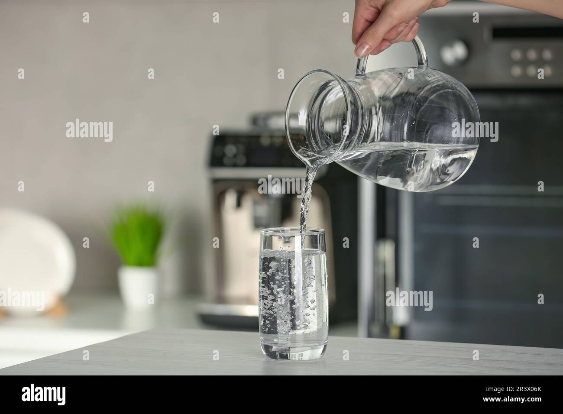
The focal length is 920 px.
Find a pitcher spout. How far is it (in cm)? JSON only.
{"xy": [320, 117], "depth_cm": 92.9}
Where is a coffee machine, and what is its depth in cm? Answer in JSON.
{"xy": [273, 207], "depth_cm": 177.1}
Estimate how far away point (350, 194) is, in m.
1.829
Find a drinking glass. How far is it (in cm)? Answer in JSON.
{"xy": [293, 293], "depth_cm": 87.5}
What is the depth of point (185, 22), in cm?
205.5
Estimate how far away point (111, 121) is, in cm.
210.6
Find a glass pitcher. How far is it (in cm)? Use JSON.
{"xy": [385, 124], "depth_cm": 91.3}
